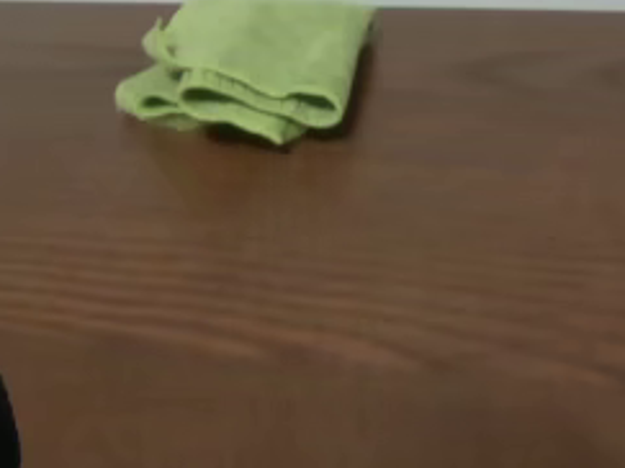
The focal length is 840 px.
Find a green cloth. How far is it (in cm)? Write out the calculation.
Location: (255, 57)
Opposite edges: (144, 47), (350, 79)
Span in the image = sqrt((350 - 144)^2 + (79 - 47)^2) = 208 px
Physical span: about 12.6 cm
Depth = focal length * physical span / span in the image = 840 * 12.6 / 208 = 50.9 cm
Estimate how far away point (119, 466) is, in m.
0.29
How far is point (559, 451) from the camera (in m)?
0.29
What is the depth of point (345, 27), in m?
0.52
